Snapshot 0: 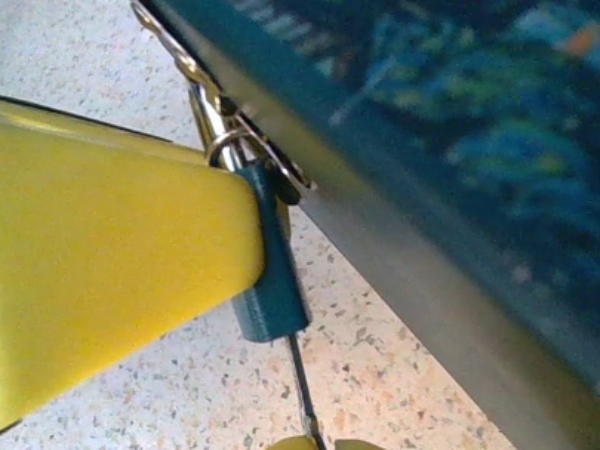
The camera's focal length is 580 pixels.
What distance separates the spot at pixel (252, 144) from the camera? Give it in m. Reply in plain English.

About 0.085 m.

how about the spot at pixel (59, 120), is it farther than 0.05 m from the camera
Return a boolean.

True

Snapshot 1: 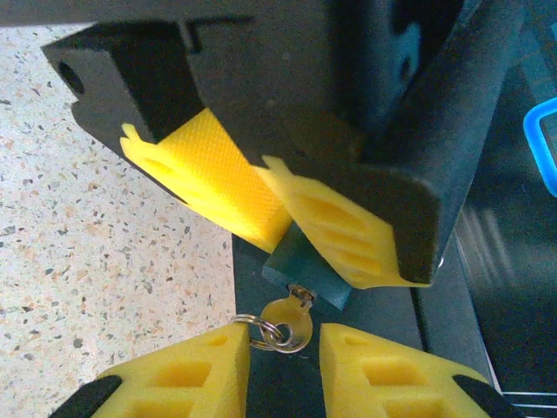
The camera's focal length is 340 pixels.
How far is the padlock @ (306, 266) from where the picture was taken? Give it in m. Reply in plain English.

Approximately 0.093 m.

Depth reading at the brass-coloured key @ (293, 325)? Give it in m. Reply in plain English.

Looks like 0.091 m.

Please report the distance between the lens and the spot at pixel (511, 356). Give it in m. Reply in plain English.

Estimated at 0.503 m.

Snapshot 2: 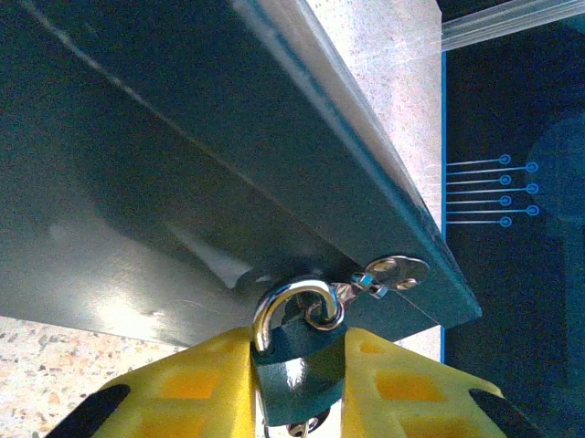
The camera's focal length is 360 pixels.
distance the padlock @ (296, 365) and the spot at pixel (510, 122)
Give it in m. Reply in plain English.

Best guess: 0.693 m.

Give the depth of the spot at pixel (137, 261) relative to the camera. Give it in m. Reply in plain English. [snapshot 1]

Depth: 0.163 m.

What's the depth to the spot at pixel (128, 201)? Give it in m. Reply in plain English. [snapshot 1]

I'd estimate 0.168 m.

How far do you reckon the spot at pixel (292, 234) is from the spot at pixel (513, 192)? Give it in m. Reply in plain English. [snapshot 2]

Around 0.656 m.

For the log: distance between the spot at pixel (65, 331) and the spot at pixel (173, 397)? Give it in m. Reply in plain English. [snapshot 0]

It comes to 0.129 m.

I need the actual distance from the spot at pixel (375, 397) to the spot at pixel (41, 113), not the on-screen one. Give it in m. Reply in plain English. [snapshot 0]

Roughly 0.097 m.

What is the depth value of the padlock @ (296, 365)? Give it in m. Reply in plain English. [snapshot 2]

0.079 m.

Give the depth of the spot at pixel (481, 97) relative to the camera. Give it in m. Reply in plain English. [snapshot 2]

The camera is 0.654 m from the spot at pixel (481, 97).

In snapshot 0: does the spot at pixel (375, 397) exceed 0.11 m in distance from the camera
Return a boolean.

True

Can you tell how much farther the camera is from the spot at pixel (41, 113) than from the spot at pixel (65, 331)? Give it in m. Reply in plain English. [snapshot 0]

That's about 0.051 m.

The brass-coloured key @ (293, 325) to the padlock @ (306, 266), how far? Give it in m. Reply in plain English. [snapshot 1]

approx 0.016 m

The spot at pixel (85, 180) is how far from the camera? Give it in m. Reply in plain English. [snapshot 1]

Estimated at 0.156 m.

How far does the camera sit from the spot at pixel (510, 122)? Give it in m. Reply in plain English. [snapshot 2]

Looks like 0.621 m.

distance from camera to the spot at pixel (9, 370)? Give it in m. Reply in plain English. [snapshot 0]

Estimated at 0.061 m.

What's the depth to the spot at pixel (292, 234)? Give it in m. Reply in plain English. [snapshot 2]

I'd estimate 0.071 m.

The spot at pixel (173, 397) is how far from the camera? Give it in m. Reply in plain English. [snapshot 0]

About 0.184 m.

